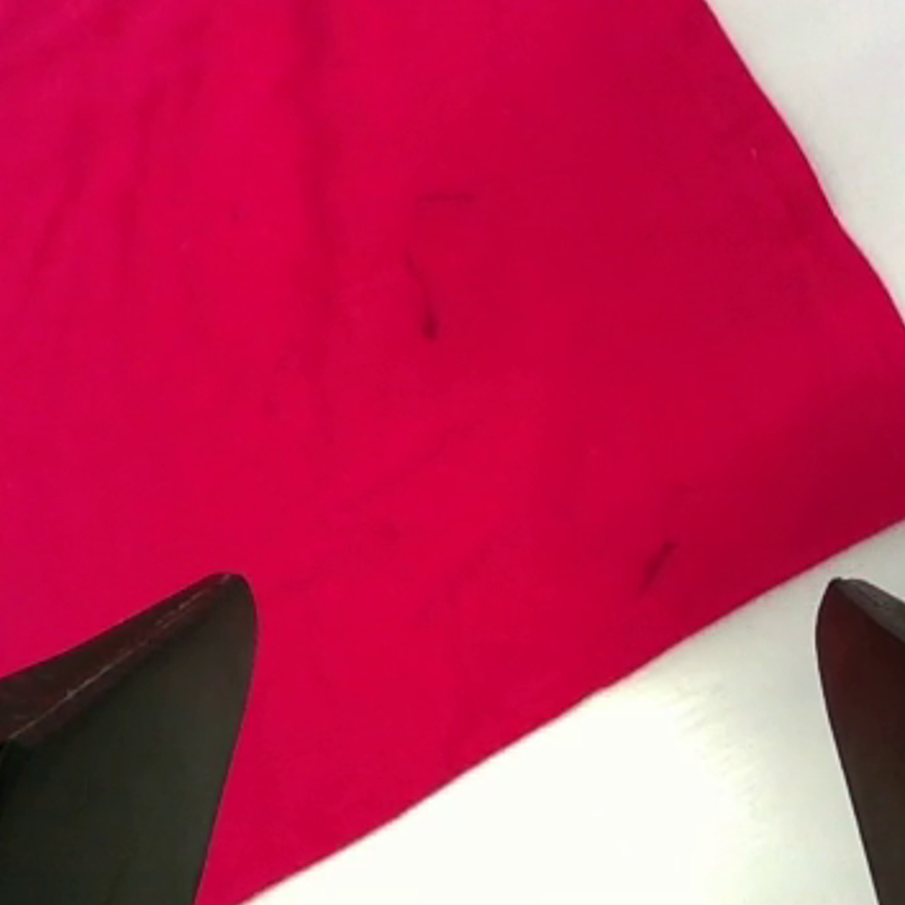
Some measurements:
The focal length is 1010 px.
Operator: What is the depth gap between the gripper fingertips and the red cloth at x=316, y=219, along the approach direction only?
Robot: 21.7 centimetres forward.
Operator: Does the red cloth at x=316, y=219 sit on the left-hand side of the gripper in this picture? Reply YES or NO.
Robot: YES
